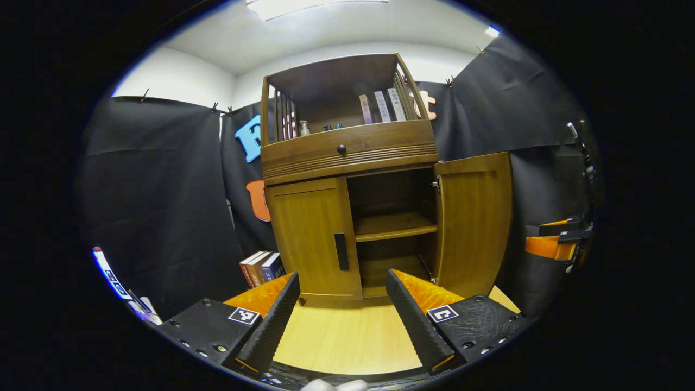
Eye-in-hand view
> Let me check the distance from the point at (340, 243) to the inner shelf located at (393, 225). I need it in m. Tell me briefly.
Best guess: 0.210 metres.
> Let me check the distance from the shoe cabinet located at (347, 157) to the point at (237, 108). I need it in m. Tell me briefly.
Close to 1.271 metres.
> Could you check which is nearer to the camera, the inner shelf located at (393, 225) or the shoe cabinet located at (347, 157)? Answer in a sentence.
The shoe cabinet is in front.
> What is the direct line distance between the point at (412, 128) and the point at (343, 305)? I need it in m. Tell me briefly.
Approximately 0.764 metres.
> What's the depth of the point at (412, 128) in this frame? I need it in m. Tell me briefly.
About 0.447 metres from the camera.
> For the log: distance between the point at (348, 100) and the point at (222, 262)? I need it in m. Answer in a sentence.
It comes to 1.311 metres.
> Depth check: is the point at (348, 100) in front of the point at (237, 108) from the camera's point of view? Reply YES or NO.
YES
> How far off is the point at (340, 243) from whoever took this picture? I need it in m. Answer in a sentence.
I'd estimate 0.476 metres.
